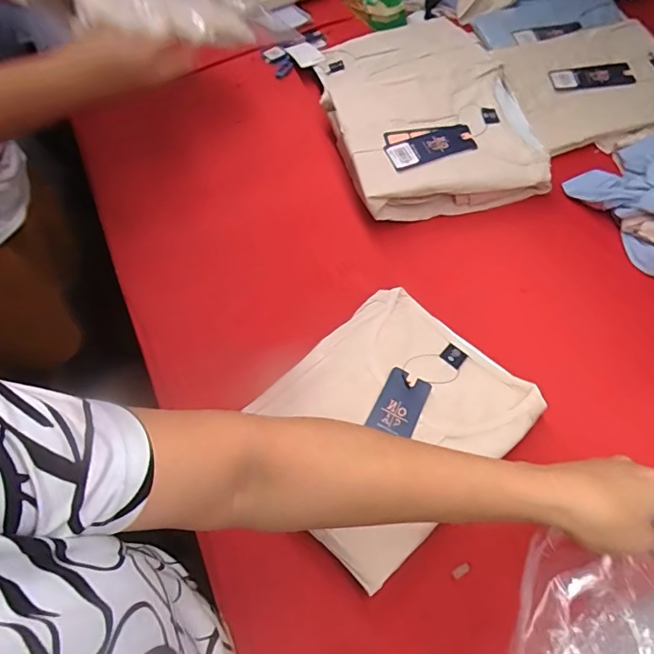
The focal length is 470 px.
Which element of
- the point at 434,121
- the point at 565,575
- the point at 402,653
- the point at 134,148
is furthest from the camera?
the point at 134,148

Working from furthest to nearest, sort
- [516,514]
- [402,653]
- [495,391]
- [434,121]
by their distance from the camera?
[434,121], [495,391], [402,653], [516,514]

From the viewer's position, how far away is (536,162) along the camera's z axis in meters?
0.623

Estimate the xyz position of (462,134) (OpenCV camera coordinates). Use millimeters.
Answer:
(184, -263, 638)

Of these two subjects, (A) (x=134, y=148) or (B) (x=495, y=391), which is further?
(A) (x=134, y=148)

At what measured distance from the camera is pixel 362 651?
40.4 centimetres

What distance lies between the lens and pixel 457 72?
0.704m

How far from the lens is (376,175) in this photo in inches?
23.82

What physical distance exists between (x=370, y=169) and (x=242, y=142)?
0.804ft

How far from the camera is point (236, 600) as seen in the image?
410 millimetres

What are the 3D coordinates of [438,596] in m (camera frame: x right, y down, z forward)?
(0.100, 0.243, 0.422)

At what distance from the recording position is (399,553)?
0.413m

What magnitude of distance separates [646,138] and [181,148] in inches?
26.40

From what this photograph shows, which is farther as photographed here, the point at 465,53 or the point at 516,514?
the point at 465,53

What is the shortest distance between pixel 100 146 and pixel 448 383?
0.625 m

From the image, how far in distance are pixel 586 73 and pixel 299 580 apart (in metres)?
0.816

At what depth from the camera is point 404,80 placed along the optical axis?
0.697 meters

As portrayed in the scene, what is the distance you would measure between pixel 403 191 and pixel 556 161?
9.84 inches

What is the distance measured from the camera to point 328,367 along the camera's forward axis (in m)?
0.512

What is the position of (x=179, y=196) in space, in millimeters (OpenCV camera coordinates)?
(-228, -202, 724)

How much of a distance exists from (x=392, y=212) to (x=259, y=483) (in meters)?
0.433

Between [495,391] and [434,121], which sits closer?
[495,391]

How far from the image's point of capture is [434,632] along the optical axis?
1.349 feet
